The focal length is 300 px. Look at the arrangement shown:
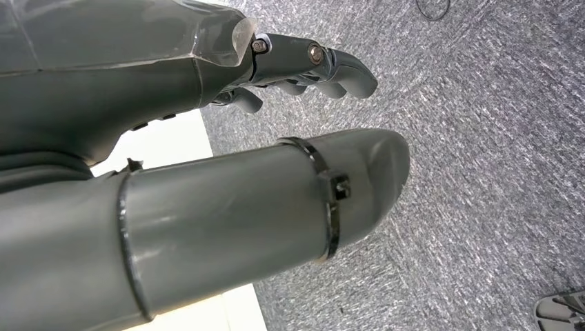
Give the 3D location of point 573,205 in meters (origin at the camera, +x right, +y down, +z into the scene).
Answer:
(0.368, 0.050, 0.387)

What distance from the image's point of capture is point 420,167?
54.4 centimetres

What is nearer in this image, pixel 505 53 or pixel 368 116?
pixel 505 53

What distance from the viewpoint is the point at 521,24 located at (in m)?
0.429

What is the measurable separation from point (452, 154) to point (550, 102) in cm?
14.4

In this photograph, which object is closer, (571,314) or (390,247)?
(571,314)

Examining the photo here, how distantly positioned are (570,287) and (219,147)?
985mm

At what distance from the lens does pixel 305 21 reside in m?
0.766

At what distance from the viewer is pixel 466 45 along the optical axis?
1.585 ft

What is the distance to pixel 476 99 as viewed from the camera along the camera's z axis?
0.474 metres

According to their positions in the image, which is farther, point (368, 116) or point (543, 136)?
point (368, 116)

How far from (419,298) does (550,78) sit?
410 mm

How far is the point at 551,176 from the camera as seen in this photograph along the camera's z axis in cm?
40.4

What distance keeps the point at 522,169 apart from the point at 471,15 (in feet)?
0.846

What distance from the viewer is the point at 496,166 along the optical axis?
453mm

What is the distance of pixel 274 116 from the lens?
0.867 m

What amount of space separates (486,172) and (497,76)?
5.76 inches

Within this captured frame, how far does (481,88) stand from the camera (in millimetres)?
468

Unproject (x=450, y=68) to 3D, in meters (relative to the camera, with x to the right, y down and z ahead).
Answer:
(0.267, -0.168, 0.503)

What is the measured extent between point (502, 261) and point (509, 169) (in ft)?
0.459

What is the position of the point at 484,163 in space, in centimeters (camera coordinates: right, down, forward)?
(30.1, -0.6, 46.5)
